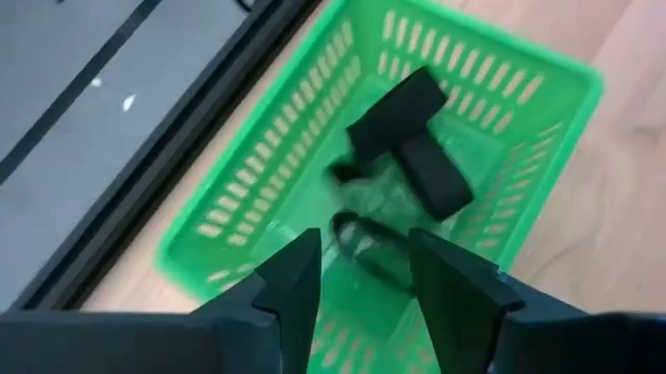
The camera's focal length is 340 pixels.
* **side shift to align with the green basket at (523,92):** right: 2.8 in
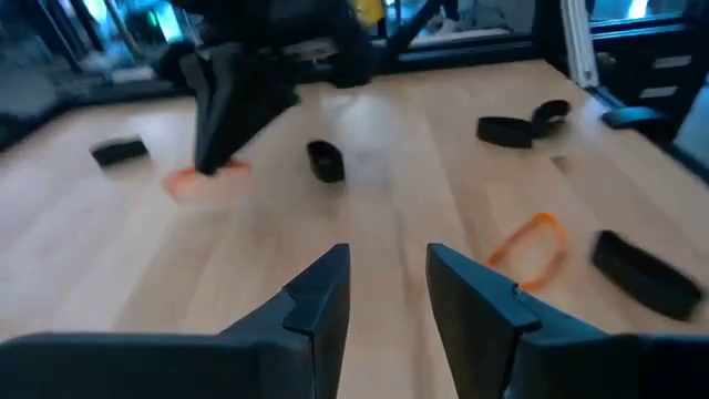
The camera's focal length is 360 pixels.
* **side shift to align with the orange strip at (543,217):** right: 4.9 in
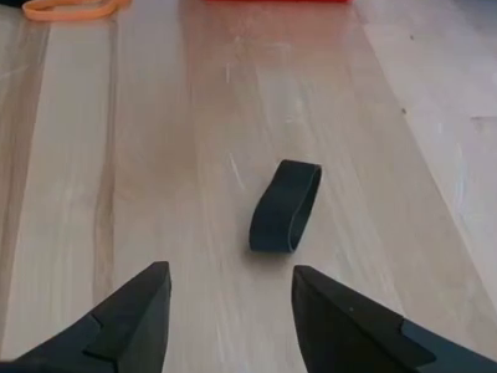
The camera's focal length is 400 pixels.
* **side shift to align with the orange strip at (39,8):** left: 4.9 in
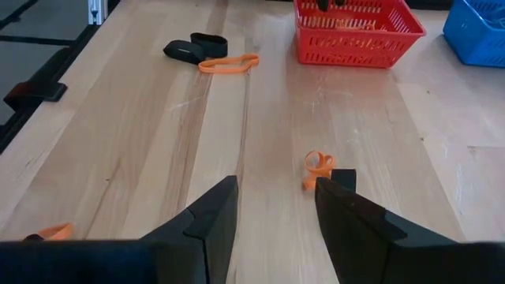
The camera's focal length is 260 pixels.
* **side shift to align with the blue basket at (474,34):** right: 11.0 in
